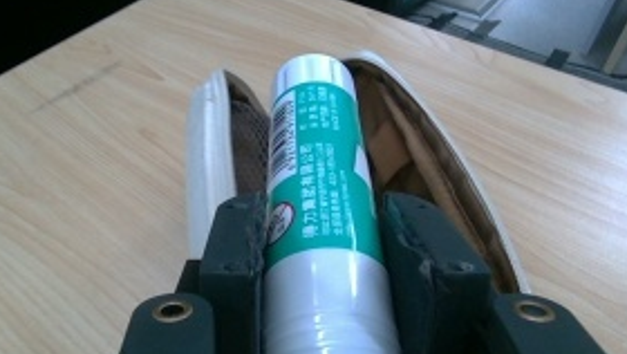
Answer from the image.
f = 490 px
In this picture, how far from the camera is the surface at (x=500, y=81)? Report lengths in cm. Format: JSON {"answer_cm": 39.6}
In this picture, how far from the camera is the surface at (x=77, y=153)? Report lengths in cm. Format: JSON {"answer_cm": 34.6}
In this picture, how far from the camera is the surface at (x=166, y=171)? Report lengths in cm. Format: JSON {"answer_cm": 33.2}
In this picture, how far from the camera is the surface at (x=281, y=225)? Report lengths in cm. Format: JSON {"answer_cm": 9.7}
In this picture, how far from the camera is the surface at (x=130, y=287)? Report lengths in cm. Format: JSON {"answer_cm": 27.0}
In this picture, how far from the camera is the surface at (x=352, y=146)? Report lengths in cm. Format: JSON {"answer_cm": 12.8}
